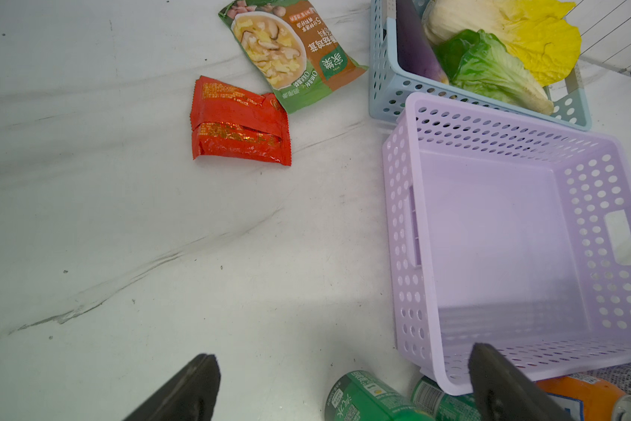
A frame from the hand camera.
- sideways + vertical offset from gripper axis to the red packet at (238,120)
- left by 8.8 centimeters, up by 5.6 centimeters
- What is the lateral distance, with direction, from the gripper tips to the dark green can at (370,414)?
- right by 3.1 centimeters
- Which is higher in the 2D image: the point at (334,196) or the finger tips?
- the point at (334,196)
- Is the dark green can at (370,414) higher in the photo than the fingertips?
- no
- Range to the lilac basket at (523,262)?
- 35.2 centimeters
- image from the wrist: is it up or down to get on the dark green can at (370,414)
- down
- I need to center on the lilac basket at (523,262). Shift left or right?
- right
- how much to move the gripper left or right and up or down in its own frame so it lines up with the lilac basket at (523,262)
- right by 27.4 centimeters, down by 12.2 centimeters
